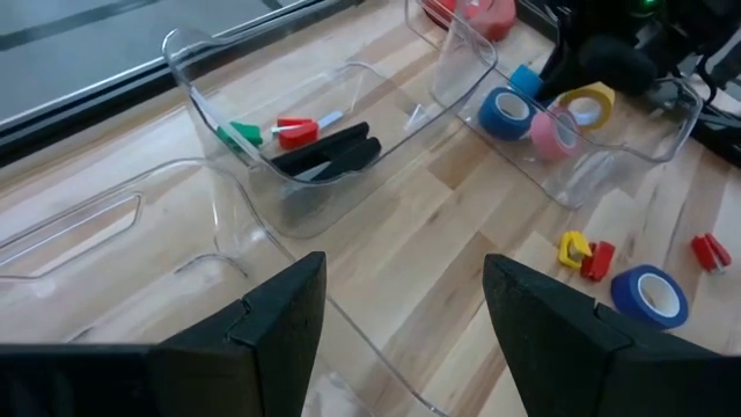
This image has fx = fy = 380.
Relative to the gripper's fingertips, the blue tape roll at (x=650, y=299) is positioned 10 inches right, 6 inches down and 9 inches forward.
